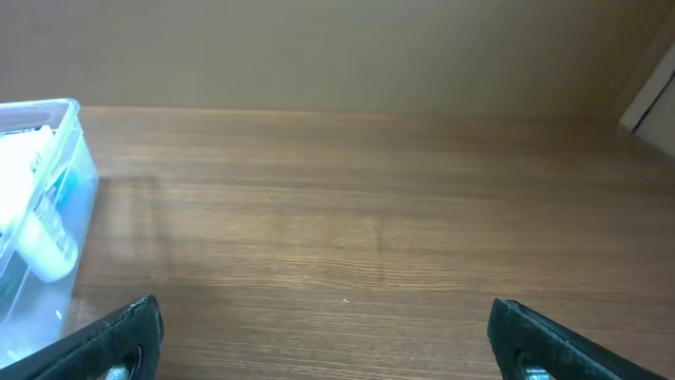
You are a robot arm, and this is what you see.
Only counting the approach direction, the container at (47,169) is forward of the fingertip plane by 18 cm.
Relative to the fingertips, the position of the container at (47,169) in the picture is higher.
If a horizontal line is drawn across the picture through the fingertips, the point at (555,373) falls below it.
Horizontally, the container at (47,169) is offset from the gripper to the left.
